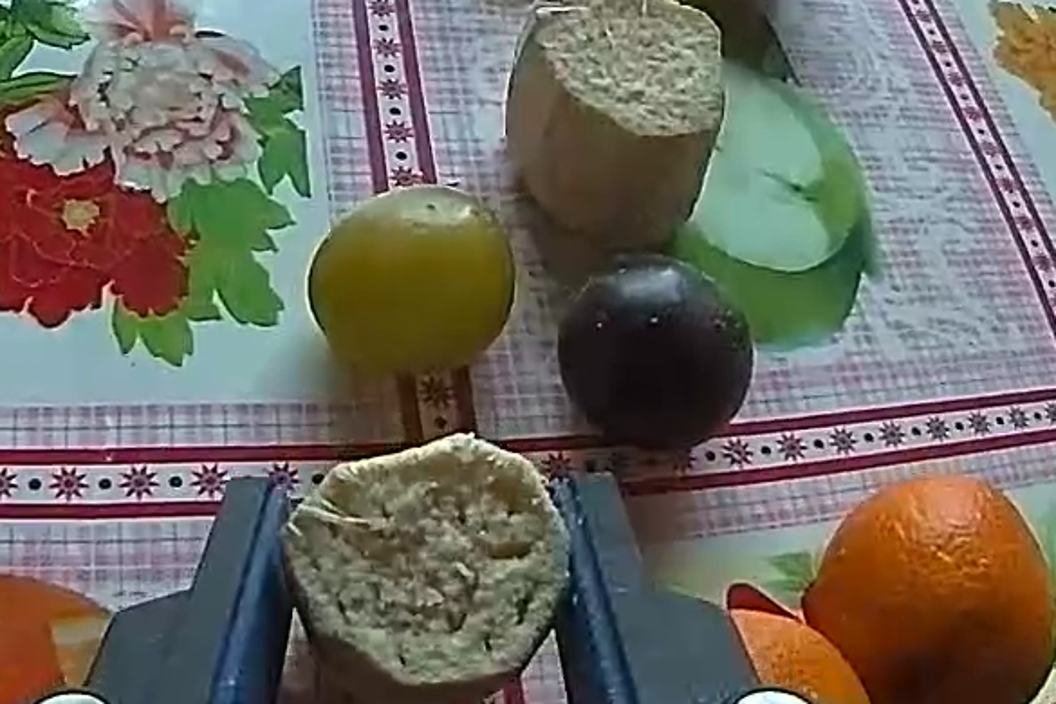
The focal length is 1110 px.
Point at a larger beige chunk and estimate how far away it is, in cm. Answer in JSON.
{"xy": [618, 109], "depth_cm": 15.9}
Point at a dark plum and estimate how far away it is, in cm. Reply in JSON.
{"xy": [654, 349], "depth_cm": 14.5}
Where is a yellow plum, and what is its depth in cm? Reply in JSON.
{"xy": [410, 277], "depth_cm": 14.5}
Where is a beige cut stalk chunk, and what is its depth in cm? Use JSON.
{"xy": [428, 592], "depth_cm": 10.3}
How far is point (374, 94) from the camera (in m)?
0.187
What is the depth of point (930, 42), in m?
0.224
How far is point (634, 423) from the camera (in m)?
0.150
